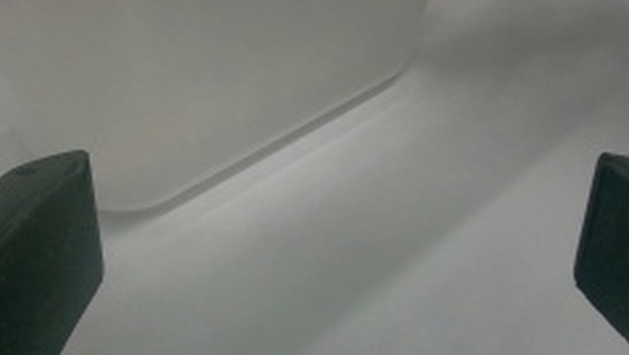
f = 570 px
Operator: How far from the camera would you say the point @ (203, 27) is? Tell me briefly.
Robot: Roughly 13.5 cm.
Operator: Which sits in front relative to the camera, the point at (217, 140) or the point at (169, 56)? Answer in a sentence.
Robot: It looks like the point at (169, 56) is nearer.
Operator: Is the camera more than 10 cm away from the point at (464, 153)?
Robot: Yes.
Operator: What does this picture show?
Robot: Two dark gripper fingers frame a plain pale surface, with a smooth whitish object with rounded corners at the upper left and soft shadows around it.
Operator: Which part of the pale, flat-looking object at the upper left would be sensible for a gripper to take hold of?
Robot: Its exposed edge
